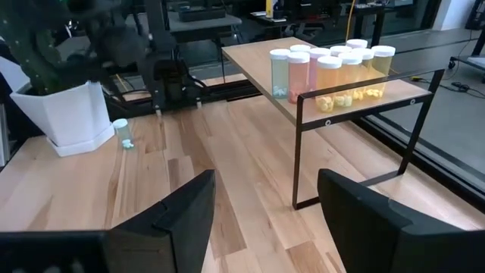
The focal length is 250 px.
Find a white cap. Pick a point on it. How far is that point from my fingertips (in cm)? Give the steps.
Where the fingertips would meet: pixel (271, 178), depth ≈ 10.9 cm
White cap: pixel (383, 50), depth ≈ 29.1 cm
Forward = object depth - fingertip depth = 29.1 - 10.9 = 18.2 cm
Right of the fingertips ≈ 15.1 cm
Down from the fingertips ≈ -12.1 cm
Total distance = sqrt(forward^2 + right^2 + down^2) = sqrt(18.2^2 + 15.1^2 + (-12.1)^2) = 26.6 cm
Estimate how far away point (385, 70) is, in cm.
29.9
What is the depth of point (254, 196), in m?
0.38
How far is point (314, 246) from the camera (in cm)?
30.8
